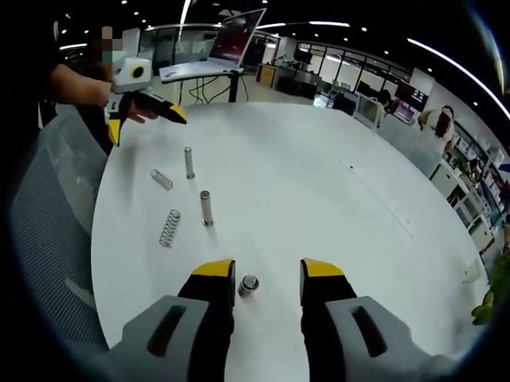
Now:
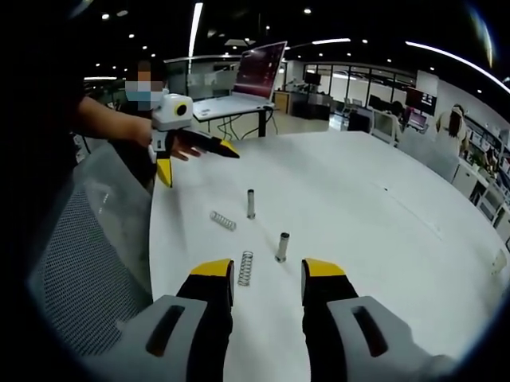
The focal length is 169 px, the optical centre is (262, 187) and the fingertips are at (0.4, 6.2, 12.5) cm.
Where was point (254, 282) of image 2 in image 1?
[177, 243]
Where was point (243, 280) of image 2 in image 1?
[165, 240]
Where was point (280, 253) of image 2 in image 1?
[205, 215]
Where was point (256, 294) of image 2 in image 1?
[178, 256]
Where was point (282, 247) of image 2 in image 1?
[205, 208]
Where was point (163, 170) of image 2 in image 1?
[113, 130]
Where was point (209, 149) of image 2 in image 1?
[159, 113]
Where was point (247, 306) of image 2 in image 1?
[168, 268]
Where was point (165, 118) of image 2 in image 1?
[121, 81]
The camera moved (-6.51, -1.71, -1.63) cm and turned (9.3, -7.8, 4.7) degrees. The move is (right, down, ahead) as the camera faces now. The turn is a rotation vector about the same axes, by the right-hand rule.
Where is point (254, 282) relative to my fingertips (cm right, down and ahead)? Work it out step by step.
Same point in image 1: (177, 243)
Lens distortion: too large to triangulate
Depth ≈ 20.5 cm
Right of the camera ≈ -1.1 cm
Down from the camera ≈ 12.9 cm
Offset = (right, down, depth) - fingertips = (-1.1, 12.9, 20.5) - (0.4, 6.2, 12.5) = (-1.5, 6.7, 8.0) cm
Would closing now pinch that exact spot? no
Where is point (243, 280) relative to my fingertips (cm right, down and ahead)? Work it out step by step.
Same point in image 1: (165, 240)
Lens distortion: too large to triangulate
Depth ≈ 20.3 cm
Right of the camera ≈ -2.6 cm
Down from the camera ≈ 12.6 cm
Offset = (right, down, depth) - fingertips = (-2.6, 12.6, 20.3) - (0.4, 6.2, 12.5) = (-3.0, 6.4, 7.8) cm
Would closing now pinch that exact spot? no
